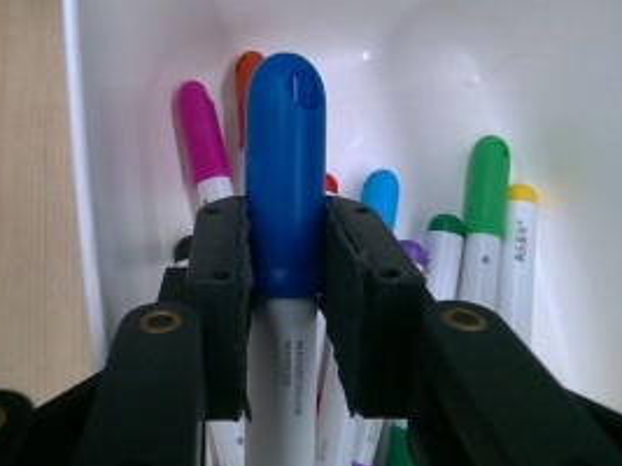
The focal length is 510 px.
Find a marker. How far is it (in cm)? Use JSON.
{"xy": [488, 182], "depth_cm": 21.5}
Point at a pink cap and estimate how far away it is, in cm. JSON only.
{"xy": [196, 108], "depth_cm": 21.3}
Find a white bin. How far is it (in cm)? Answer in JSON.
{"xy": [541, 33], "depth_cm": 21.1}
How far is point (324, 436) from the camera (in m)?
0.182
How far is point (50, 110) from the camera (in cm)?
23.0
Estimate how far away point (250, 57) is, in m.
0.226
